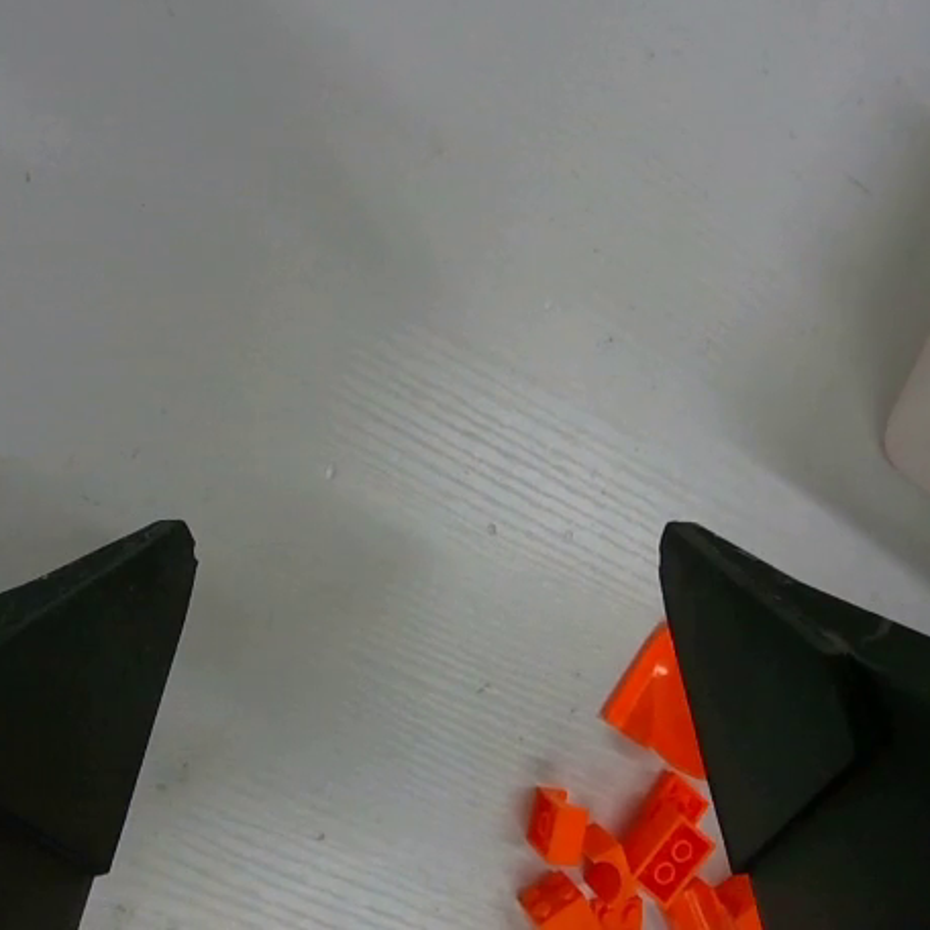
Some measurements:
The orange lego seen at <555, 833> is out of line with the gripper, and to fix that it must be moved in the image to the left.
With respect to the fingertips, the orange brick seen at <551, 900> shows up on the right side of the frame.
